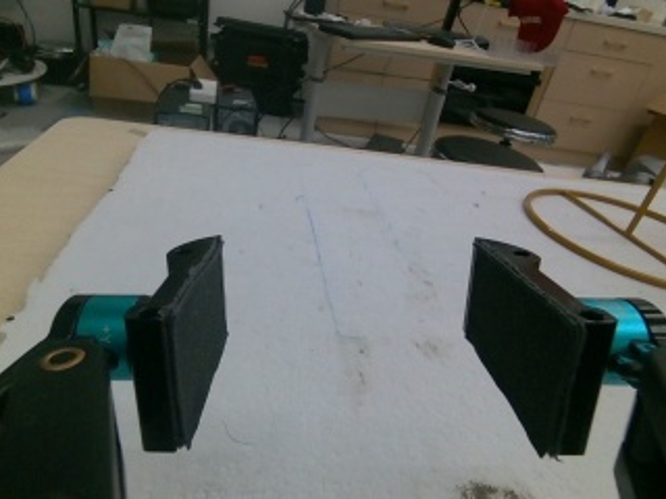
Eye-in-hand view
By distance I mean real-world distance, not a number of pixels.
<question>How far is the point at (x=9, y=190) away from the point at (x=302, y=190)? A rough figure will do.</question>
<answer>about 20 centimeters</answer>
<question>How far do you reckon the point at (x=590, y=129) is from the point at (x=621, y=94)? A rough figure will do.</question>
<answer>about 25 centimeters</answer>
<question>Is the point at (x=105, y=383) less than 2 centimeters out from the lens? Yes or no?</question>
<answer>no</answer>
